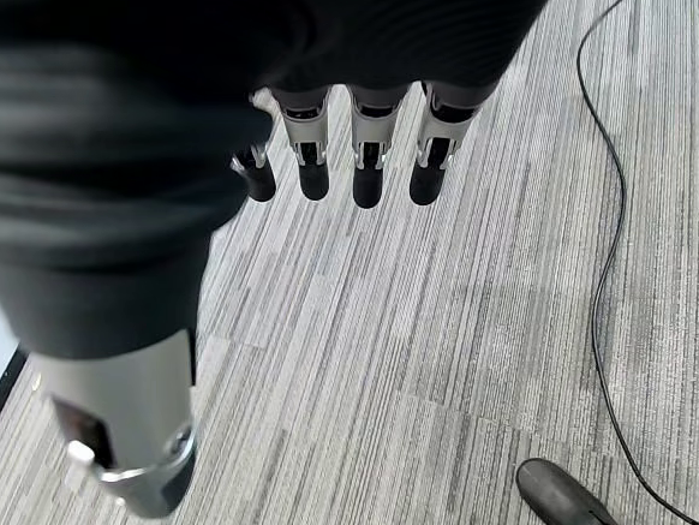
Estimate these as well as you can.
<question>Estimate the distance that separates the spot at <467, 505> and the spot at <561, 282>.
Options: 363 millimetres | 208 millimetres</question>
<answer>363 millimetres</answer>
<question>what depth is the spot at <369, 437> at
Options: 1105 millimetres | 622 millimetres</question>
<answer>622 millimetres</answer>
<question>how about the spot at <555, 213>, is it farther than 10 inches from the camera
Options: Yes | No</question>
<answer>Yes</answer>
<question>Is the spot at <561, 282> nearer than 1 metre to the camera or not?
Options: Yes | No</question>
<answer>Yes</answer>
